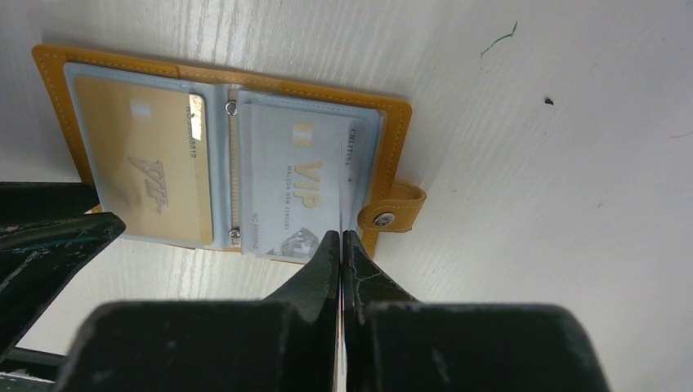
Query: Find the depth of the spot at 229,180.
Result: The spot at 229,180 sits about 17.3 centimeters away.
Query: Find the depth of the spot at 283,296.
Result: The spot at 283,296 sits about 8.0 centimeters away.
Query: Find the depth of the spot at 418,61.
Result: The spot at 418,61 sits about 14.8 centimeters away.
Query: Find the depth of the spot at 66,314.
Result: The spot at 66,314 sits about 24.9 centimeters away.
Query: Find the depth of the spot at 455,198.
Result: The spot at 455,198 sits about 18.5 centimeters away.
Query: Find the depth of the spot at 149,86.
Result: The spot at 149,86 sits about 14.8 centimeters away.
